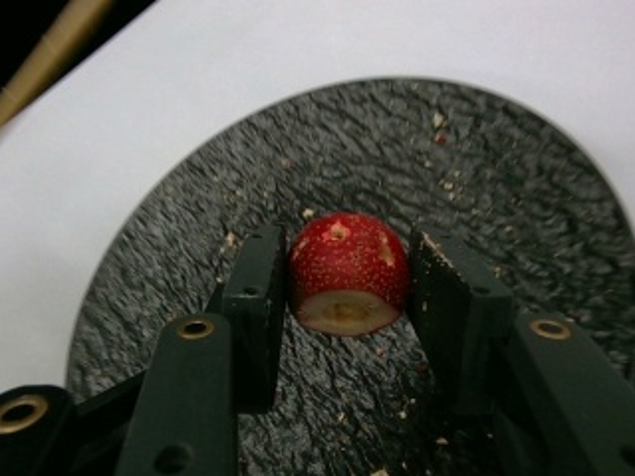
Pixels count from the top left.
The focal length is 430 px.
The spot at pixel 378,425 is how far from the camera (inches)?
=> It's 5.1 inches away.
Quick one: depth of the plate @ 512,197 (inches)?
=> Maybe 6.0 inches.
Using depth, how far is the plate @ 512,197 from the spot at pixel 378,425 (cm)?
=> It comes to 9.0 centimetres.
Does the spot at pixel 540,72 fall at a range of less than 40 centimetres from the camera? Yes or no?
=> Yes.
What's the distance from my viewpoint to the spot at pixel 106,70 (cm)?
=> Looks like 41.9 centimetres.
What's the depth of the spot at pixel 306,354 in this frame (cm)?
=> That's 15.3 centimetres.
